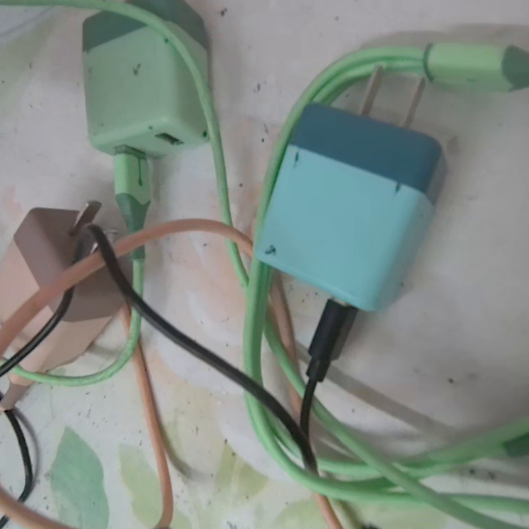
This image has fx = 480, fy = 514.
If every pixel's x were replaced by width minus x, which side would the green charger plug near x=144, y=107 land on, right or left? -> right
Placing cropped thumbnails of the green charger plug near x=144, y=107 and the teal charger plug near x=362, y=169 side by side in their original left-to-right order, which would be at the left end, the teal charger plug near x=362, y=169 or the green charger plug near x=144, y=107? -> the green charger plug
